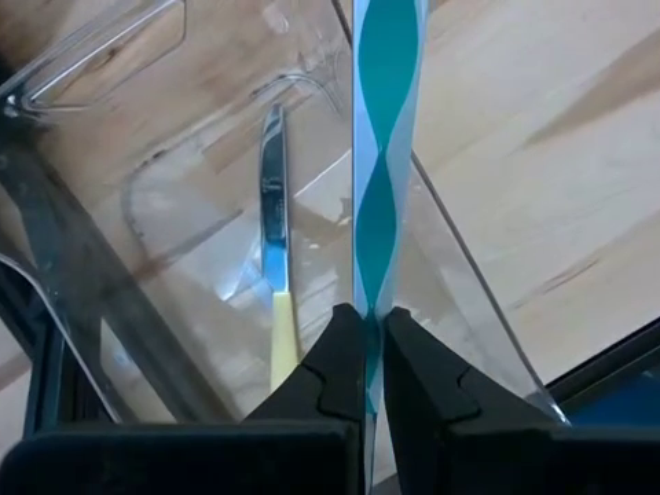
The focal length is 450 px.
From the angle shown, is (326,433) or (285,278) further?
(285,278)

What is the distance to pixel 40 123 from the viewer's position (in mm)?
272

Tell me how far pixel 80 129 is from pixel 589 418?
0.353 m

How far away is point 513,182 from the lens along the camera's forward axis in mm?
252

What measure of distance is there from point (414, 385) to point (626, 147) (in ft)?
0.802

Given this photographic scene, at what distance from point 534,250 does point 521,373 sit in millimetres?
73

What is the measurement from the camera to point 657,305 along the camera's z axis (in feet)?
0.826

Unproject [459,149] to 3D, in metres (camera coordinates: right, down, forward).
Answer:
(0.073, -0.056, 0.253)

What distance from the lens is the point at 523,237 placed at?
25.5cm

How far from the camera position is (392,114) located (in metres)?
0.081

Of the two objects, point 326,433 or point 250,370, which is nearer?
point 326,433

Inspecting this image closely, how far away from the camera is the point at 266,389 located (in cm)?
27.3

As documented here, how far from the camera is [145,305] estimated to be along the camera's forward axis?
10.83 inches

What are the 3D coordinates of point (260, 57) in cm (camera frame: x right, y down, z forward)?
(-4.0, -11.0, 25.7)

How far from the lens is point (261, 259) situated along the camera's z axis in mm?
266

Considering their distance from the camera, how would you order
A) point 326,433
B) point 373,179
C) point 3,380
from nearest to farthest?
point 326,433 → point 373,179 → point 3,380

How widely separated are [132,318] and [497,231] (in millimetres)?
222

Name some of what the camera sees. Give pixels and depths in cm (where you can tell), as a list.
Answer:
- yellow-handled knife (274, 206): 26.1 cm
- slim teal-and-white patterned utensil (384, 165): 8.4 cm
- clear bin (7, 125)
